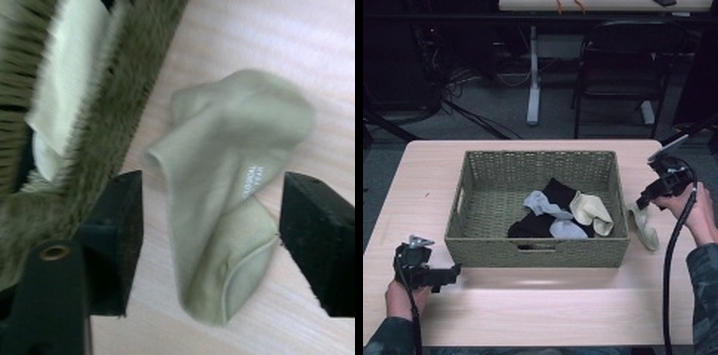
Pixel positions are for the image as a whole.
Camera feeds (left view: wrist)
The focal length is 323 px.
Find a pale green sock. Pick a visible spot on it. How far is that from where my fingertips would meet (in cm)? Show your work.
Where the fingertips would meet: at (209, 196), depth ≈ 11.2 cm
Pale green sock: at (227, 192), depth ≈ 18.0 cm
Ahead = object depth − fingertip depth = 18.0 − 11.2 = 6.8 cm
Right of the fingertips ≈ 1.5 cm
Down from the fingertips ≈ 0.2 cm
Distance = √(ahead² + right² + down²) = √(6.8² + 1.5² + 0.2²) = 7.0 cm
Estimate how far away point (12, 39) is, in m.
0.083
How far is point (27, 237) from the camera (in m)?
0.126
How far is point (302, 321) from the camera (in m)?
0.187
